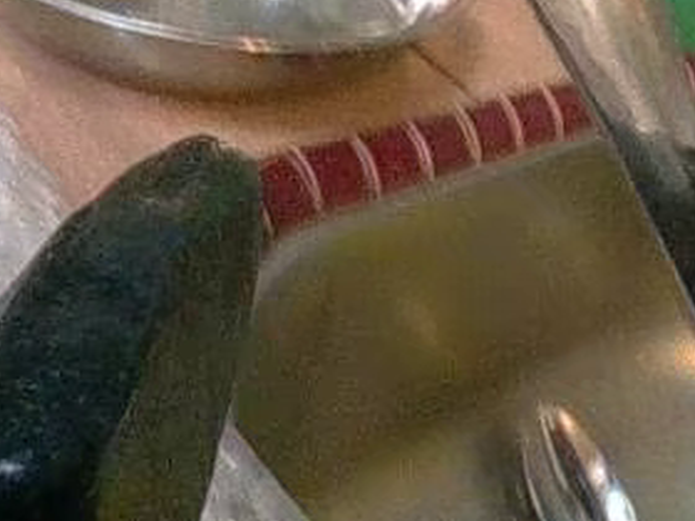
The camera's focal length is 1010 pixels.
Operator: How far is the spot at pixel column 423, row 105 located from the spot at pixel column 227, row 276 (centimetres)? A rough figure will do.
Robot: about 21 centimetres
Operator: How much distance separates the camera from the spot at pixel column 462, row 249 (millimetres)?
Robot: about 311 millimetres
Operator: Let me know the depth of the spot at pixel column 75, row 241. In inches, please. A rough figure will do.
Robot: about 3 inches
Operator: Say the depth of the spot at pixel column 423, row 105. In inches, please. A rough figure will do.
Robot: about 12 inches
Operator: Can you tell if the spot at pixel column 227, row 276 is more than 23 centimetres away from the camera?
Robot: no
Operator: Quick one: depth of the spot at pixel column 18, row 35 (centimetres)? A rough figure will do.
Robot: about 28 centimetres
